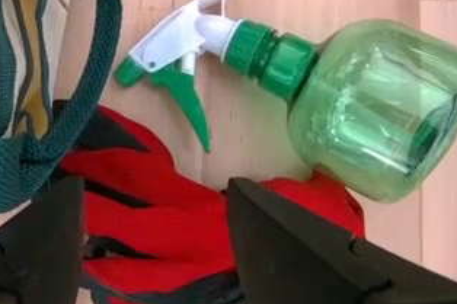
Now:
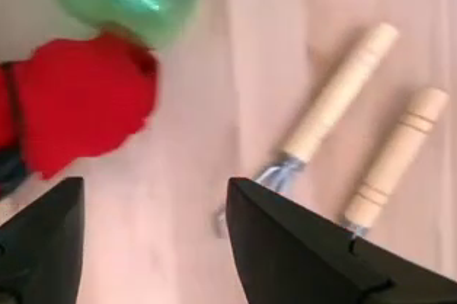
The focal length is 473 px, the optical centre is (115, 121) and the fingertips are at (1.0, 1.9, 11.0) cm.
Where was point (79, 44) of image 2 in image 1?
[300, 185]
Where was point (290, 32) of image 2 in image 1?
out of view
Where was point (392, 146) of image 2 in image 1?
out of view
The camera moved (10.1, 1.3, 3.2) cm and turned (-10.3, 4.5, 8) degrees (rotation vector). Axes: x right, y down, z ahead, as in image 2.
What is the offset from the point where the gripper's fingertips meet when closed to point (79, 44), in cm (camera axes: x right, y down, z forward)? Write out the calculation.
Match in image 1: (300, 185)
Lens distortion: small
Corrected for the turn = (300, 185) rotated by (10.3, -4.5, -8) degrees = (259, 76)
Disparity in x = 259 − 79 = 180 px
Pixels from centre = 259 − 115 = 144 px
Depth = (focal length × move right − pixels from centre × move ahead) / disparity = (473 × 10.1 − 144 × 3.2) / 180 = (4777.3 − 460.8) / 180 = 4316.5 / 180 = 24.0 cm
Right of the camera = (x − centre x) × depth / focal length = (79 − 115) × 24.0 / 473 = -1.8 cm
Down from the camera = (y − centre y) × depth / focal length = (44 − 121) × 24.0 / 473 = -3.9 cm
Offset = (right, down, depth) − fingertips = (-1.8, -3.9, 24.0) − (1.0, 1.9, 11.0) = (-2.8, -5.8, 13.0) cm
Would the fingertips close on that exact spot? no
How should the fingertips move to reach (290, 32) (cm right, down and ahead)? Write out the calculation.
Match in image 1: out of view, so can't triangulate
Estimated depth ≈ 27.8 cm
Right of the camera = (x − centre x) × depth / focal length = (290 − 115) × 27.8 / 473 = 10.3 cm
Down from the camera = (y − centre y) × depth / focal length = (32 − 121) × 27.8 / 473 = -5.2 cm
Offset = (right, down, depth) − fingertips = (10.3, -5.2, 27.8) − (1.0, 1.9, 11.0) = (9.3, -7.1, 16.8) cm
Would the fingertips close on that exact spot? no
